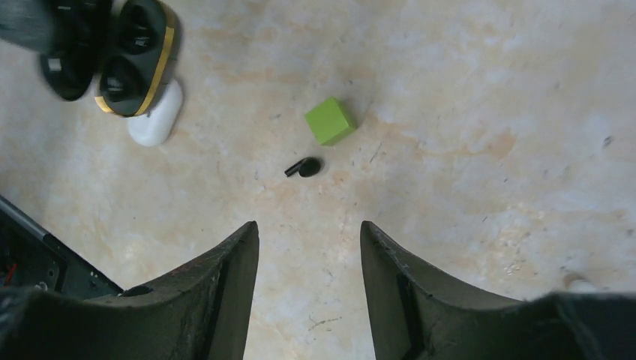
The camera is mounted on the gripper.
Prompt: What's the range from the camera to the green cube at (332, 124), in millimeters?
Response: 224 mm

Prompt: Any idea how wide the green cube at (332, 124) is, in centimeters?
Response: 2.6 cm

